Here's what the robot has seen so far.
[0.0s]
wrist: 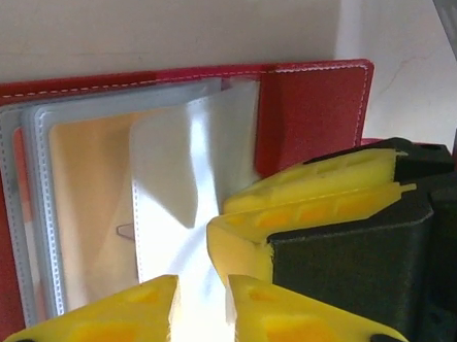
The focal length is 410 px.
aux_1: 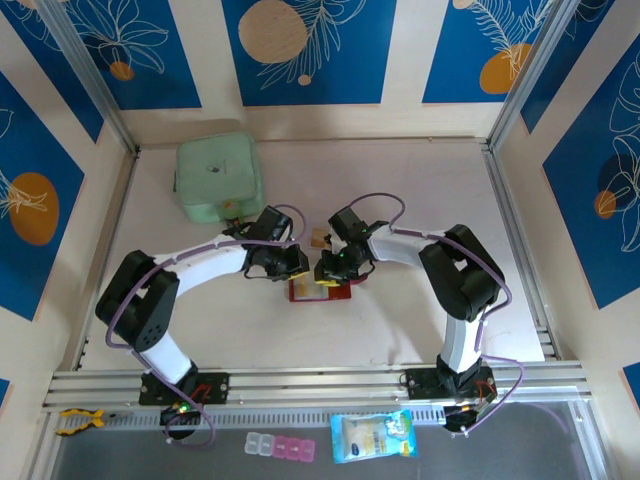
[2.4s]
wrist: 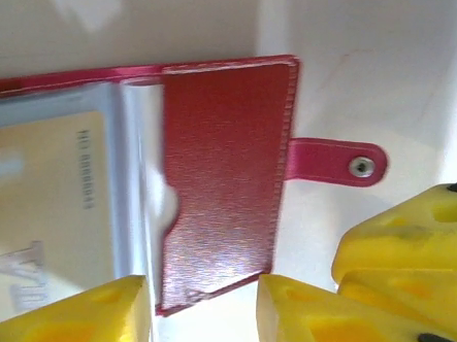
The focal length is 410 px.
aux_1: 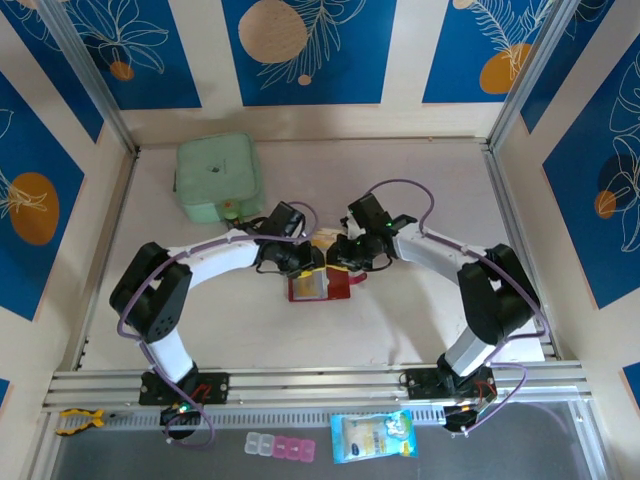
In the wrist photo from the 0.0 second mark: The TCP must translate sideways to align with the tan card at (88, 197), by 34 mm to the left.
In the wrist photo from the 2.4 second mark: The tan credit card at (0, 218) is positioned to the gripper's left.
